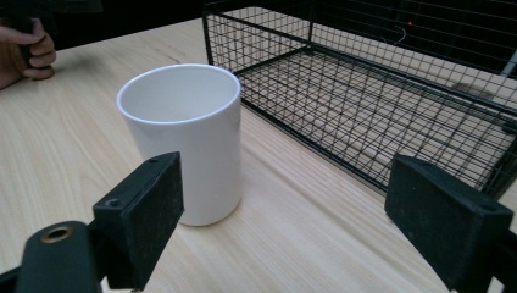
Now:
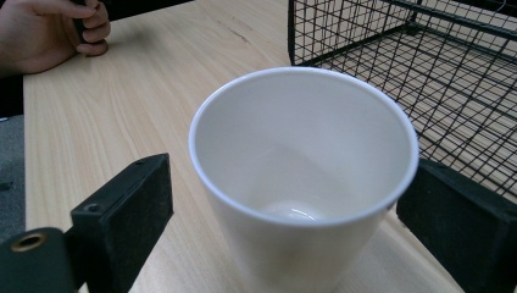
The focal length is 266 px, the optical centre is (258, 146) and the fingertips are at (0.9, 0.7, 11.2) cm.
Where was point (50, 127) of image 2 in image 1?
[2, 137]
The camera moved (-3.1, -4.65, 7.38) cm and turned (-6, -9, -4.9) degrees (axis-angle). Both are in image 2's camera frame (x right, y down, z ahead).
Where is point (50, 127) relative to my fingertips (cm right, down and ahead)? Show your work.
In image 1: (2, 137)
Lens distortion: small
With the camera's turn undone = (2, 137) rotated by (6, 9, 4.9) degrees = (72, 94)
Disparity in y = 94 - 127 = -33 px
Pixels from centre = 94 - 146 = -52 px
Depth = (focal length * move down - pixels from centre * move ahead) / disparity = (266 * (-4.65) - (-52) * 7.38) / (-33) = (-1236.9 - (-383.76)) / (-33) = -853.14 / (-33) = 25.9 cm
Right of the camera ~ -20.4 cm
Down from the camera ~ -1.8 cm
From the fingertips = (right, down, depth) - fingertips = (-20.4, -1.8, 25.9) - (0.9, 0.7, 11.2) = (-21.3, -2.5, 14.7) cm
Would closing now pinch that exact spot? no
